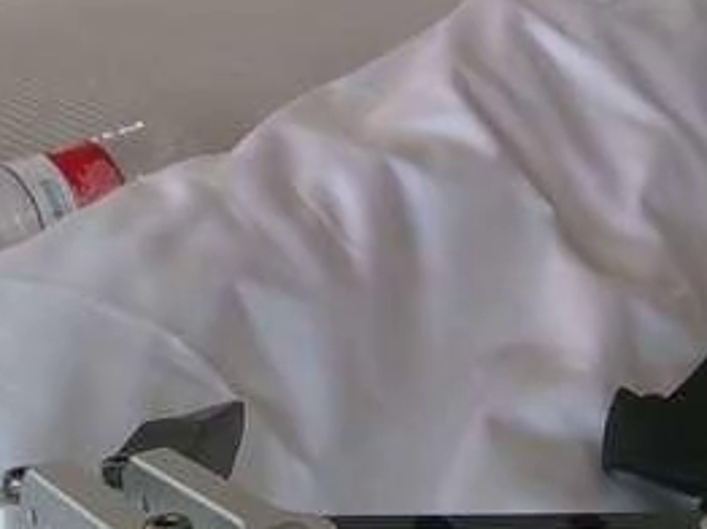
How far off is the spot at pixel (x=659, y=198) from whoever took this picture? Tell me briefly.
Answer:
I'd say 50.9 cm.
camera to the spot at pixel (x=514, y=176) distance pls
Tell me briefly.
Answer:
Around 48.8 cm.
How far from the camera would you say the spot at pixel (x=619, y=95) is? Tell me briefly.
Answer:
Somewhere near 58.5 cm.
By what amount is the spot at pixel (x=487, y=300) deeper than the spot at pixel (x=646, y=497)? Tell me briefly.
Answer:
The spot at pixel (x=487, y=300) is 6.8 cm farther back.
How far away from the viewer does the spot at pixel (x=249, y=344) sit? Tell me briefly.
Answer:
Approximately 35.9 cm.
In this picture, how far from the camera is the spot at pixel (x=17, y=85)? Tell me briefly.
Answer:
The spot at pixel (x=17, y=85) sits about 83.0 cm away.
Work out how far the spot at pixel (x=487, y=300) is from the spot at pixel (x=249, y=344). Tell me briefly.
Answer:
Around 11.0 cm.
